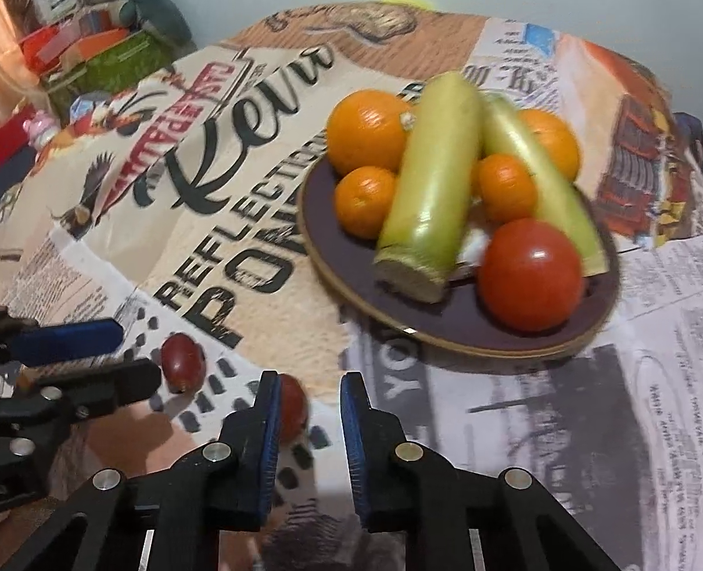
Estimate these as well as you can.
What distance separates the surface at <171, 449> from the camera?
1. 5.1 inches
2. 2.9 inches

1.

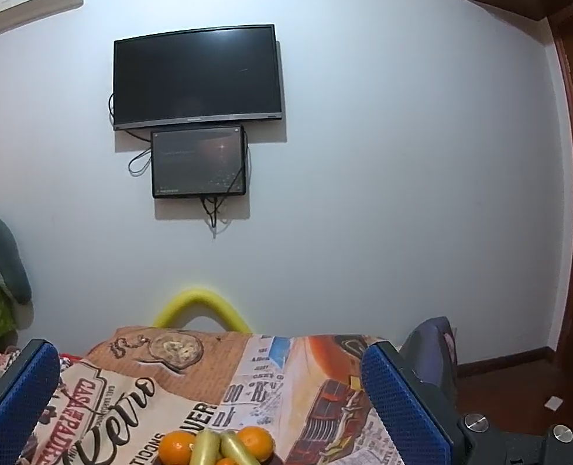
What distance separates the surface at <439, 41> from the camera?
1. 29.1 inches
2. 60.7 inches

2.

